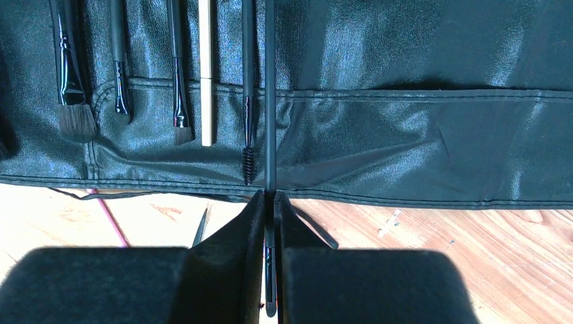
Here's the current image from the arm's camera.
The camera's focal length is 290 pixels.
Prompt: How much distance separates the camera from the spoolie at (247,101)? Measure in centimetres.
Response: 16.8 centimetres.

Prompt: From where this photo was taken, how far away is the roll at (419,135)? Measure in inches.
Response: 7.0 inches.

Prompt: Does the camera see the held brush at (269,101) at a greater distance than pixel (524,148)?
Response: Nope.

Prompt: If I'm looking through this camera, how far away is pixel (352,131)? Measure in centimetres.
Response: 17.7 centimetres.

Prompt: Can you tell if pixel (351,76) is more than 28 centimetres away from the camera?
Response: Nope.

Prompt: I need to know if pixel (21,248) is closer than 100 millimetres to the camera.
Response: Nope.

